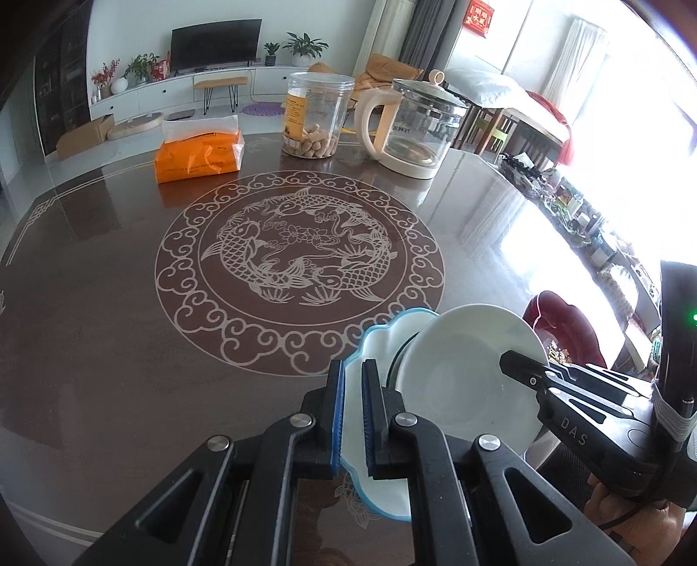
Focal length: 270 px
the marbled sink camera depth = Not visible.
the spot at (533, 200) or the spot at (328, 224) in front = The spot at (328, 224).
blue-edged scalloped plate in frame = Yes.
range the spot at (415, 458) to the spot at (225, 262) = 27.1 cm.
